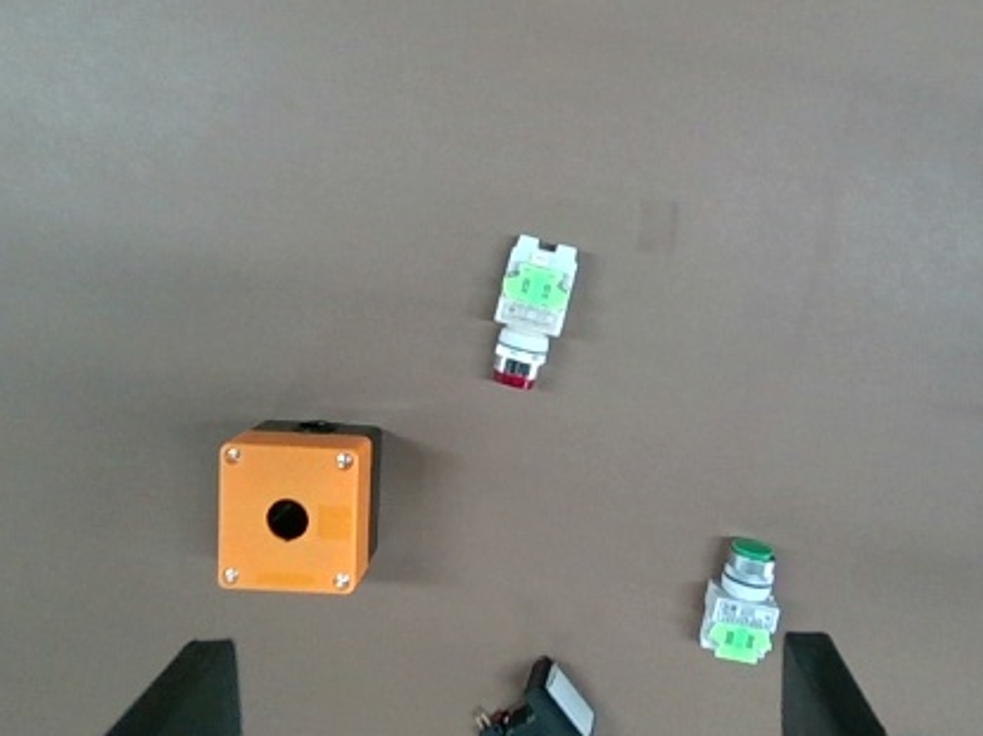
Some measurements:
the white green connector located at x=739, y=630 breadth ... 0.041 meters
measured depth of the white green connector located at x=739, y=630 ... 0.517 meters
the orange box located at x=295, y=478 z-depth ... 0.474 meters
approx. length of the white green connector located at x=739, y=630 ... 0.069 meters
